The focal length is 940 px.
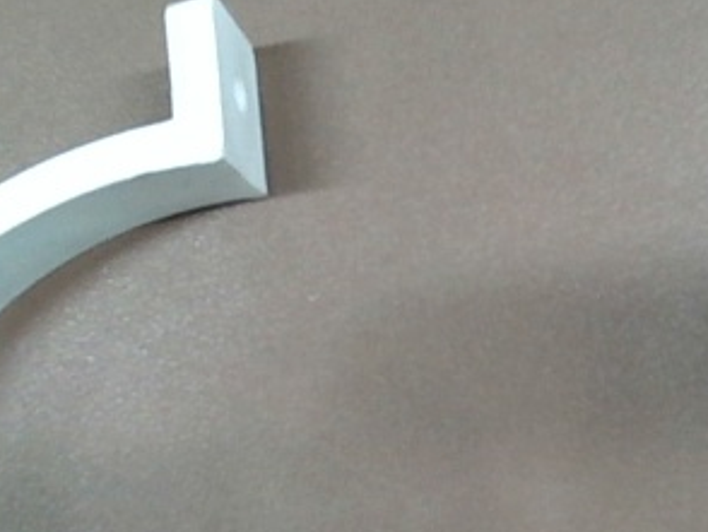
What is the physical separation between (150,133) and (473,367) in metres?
0.062

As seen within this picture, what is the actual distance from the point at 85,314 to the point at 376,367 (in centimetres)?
5.0

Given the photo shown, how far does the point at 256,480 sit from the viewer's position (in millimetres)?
157

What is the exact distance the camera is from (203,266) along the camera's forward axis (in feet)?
0.525

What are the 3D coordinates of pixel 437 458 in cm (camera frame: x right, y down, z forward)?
(1.4, 3.2, 15.4)

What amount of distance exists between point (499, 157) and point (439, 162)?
0.010 m

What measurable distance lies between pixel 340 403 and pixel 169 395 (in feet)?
0.094

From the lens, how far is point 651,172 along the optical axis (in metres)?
0.153

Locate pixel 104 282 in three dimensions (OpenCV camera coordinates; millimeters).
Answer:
(-41, 3, 162)

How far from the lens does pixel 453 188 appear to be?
0.157 meters

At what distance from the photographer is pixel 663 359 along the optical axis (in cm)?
15.1

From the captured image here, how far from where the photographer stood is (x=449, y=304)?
15.5 cm

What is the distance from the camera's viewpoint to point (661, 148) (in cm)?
15.4

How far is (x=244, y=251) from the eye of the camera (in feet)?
0.523

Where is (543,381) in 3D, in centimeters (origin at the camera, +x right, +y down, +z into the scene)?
(3.2, 1.9, 15.3)

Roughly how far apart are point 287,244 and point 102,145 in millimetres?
35

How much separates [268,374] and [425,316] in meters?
0.028

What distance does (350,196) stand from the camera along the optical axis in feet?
0.520
